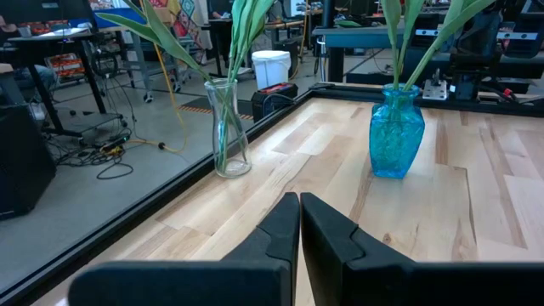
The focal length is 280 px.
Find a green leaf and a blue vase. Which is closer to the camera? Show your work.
Green leaf: pixel (140, 29), depth: about 28.4 cm
Blue vase: pixel (397, 123), depth: about 35.8 cm
Depths: 28.4 < 35.8
Closer: green leaf
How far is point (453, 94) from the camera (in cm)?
63.4
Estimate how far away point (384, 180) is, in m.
0.39
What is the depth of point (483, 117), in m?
0.57
